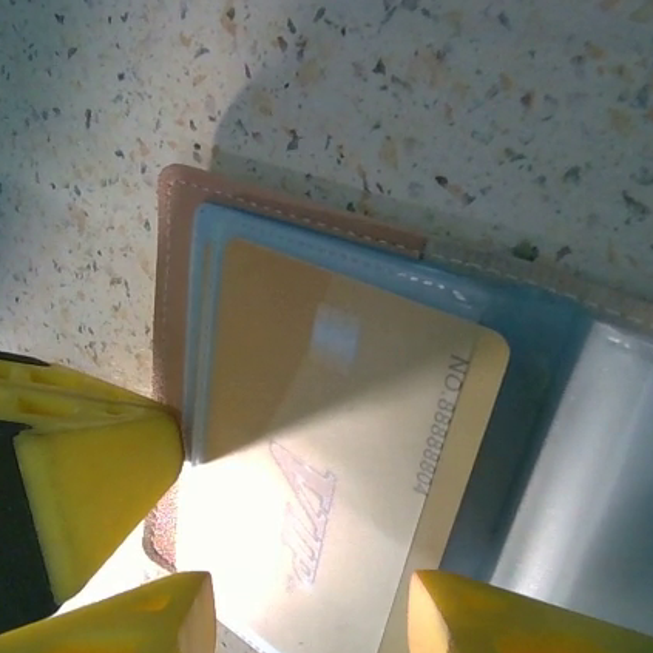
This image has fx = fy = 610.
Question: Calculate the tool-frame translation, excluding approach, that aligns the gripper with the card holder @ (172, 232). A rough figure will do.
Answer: 30 millimeters to the left and 42 millimeters up

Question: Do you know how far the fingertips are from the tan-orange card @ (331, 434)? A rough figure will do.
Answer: 28 millimeters

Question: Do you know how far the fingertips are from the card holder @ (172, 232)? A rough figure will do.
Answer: 83 millimeters

